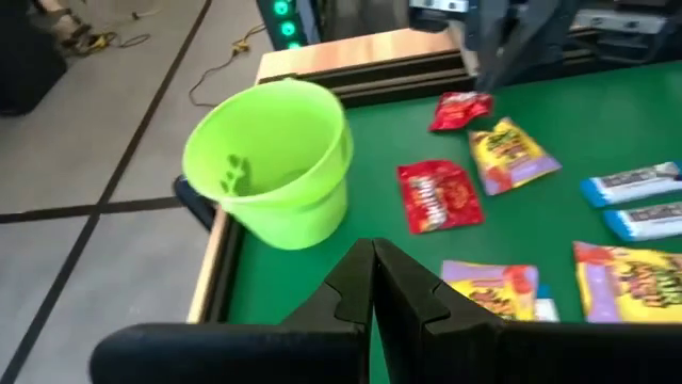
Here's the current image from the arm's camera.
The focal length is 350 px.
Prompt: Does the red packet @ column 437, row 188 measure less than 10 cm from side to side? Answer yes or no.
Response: Yes.

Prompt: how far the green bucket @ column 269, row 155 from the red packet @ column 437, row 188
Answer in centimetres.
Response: 18.5 cm.

